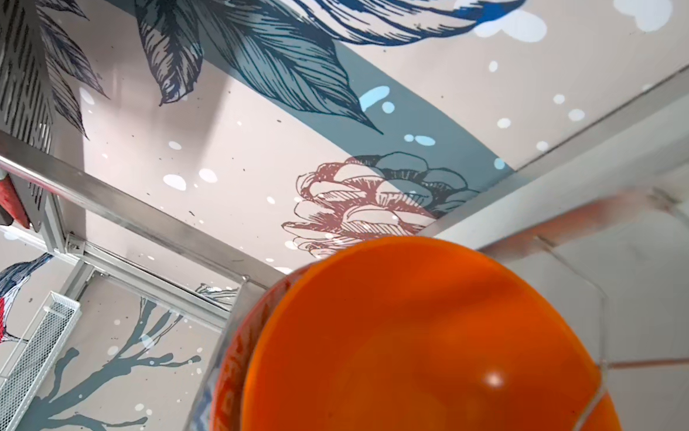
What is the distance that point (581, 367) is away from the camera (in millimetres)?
136

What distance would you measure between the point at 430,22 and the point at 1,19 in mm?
267

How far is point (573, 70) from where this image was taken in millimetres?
280

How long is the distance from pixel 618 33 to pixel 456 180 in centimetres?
14.0

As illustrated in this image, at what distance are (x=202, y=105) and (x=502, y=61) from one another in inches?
10.25

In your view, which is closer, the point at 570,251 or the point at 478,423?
the point at 478,423

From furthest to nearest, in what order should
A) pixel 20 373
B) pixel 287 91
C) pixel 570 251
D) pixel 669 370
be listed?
pixel 20 373 > pixel 287 91 > pixel 570 251 > pixel 669 370

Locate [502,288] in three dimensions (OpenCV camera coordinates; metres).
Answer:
(0.053, 0.024, 0.145)

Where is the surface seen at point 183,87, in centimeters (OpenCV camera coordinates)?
(-15.8, -11.6, 37.2)

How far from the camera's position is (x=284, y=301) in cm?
11.5

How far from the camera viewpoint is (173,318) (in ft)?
2.490

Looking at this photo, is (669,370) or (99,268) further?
(99,268)

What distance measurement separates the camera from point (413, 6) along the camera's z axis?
0.277 metres

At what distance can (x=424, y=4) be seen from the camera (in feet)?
0.901

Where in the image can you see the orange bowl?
[418,391]

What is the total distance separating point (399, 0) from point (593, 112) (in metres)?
0.144

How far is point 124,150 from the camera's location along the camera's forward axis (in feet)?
1.536

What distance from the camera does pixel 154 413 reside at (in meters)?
0.676
